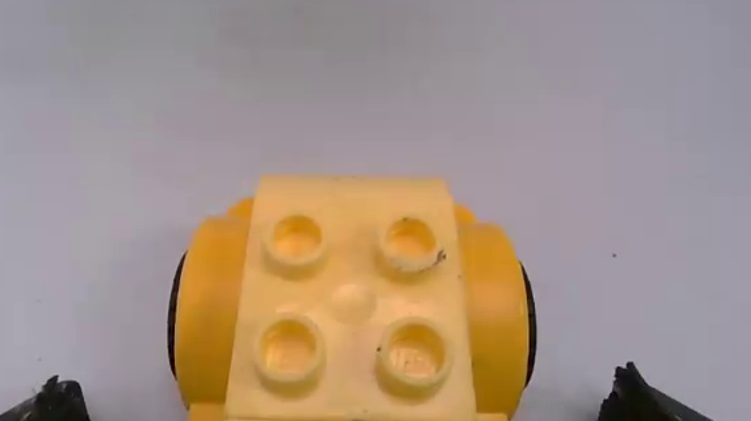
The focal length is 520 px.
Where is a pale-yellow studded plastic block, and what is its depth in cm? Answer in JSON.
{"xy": [352, 333], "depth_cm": 7.0}
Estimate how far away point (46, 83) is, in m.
0.153
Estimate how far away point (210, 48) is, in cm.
16.2
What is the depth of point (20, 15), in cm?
17.0
